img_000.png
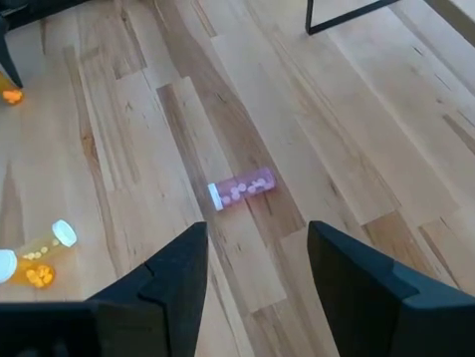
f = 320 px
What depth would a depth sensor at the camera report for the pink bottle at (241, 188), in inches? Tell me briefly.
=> About 12.5 inches from the camera.
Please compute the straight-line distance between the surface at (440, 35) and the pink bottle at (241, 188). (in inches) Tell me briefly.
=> Best guess: 11.7 inches.
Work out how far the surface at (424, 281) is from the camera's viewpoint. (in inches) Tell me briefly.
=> Roughly 2.6 inches.
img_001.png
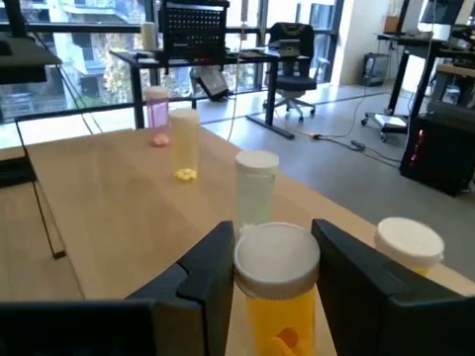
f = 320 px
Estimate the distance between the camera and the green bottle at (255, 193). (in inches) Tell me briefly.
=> 7.6 inches from the camera.
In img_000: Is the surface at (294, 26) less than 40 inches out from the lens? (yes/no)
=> yes
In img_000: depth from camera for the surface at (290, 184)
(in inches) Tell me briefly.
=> 12.6 inches.
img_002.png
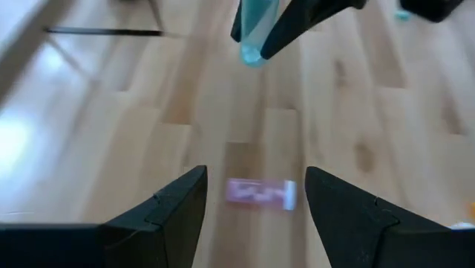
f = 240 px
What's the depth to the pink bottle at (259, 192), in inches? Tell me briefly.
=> 9.5 inches.
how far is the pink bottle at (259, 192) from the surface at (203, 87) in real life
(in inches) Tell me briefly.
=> Estimated: 6.1 inches.
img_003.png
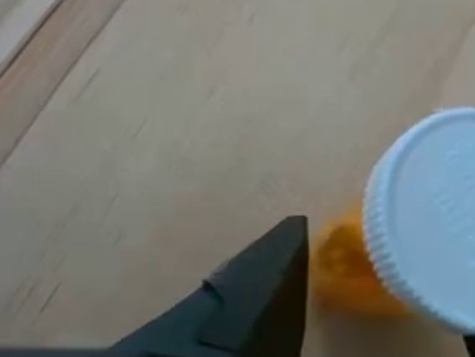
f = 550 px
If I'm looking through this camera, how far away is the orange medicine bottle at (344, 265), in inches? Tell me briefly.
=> Its depth is about 4.5 inches.
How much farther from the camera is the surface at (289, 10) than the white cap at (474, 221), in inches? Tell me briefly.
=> Estimated 3.2 inches.
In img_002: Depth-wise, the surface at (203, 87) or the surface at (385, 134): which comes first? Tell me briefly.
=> The closer one is the surface at (385, 134).
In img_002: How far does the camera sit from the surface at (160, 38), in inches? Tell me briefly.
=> It's roughly 14.2 inches from the lens.
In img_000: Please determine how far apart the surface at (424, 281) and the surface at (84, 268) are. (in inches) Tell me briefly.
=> ~12.2 inches
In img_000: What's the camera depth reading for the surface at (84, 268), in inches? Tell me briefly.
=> The camera is 12.1 inches from the surface at (84, 268).
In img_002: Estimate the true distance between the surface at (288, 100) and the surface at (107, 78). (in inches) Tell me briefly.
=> It's about 9.6 inches.
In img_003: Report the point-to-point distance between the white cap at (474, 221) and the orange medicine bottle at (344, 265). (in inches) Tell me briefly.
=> Close to 2.2 inches.
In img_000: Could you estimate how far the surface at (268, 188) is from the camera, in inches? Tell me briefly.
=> The surface at (268, 188) sits about 12.4 inches away.
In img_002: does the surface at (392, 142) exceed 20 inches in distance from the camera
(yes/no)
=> no
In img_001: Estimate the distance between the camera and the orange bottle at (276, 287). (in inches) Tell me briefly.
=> About 3.3 inches from the camera.
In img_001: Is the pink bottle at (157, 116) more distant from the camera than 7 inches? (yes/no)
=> yes
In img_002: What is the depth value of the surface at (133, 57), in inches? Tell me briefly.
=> The surface at (133, 57) sits about 13.5 inches away.
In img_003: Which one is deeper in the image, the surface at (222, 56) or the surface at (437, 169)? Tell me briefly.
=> The surface at (222, 56), I'd say.
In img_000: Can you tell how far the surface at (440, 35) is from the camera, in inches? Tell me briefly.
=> Approximately 14.8 inches.
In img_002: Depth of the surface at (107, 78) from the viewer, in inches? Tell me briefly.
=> About 12.8 inches from the camera.
